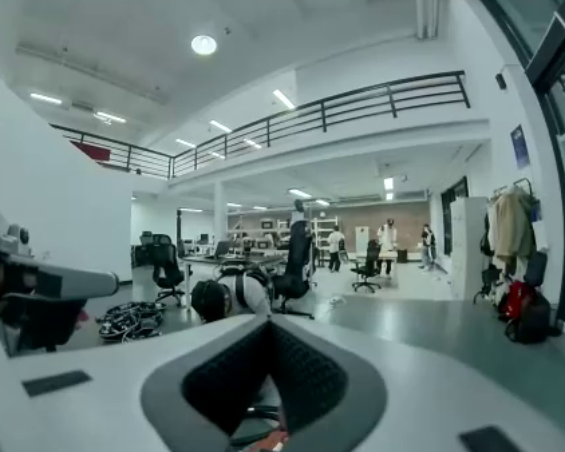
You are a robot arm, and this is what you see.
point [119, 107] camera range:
18.2 ft
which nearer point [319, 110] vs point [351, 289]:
Point [319, 110]
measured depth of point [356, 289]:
14.8 ft
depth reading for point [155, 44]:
11.5 ft
